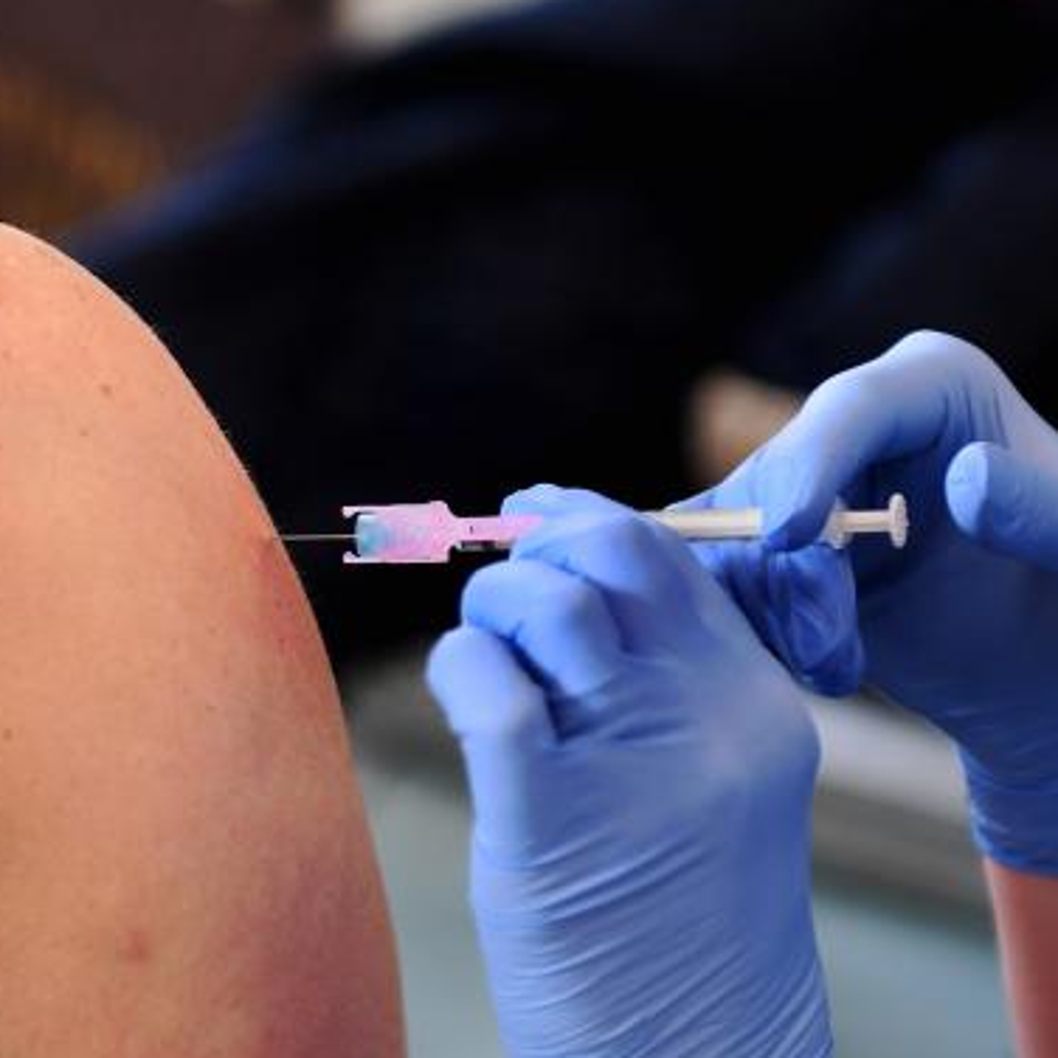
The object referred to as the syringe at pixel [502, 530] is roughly 12.8 cm long.
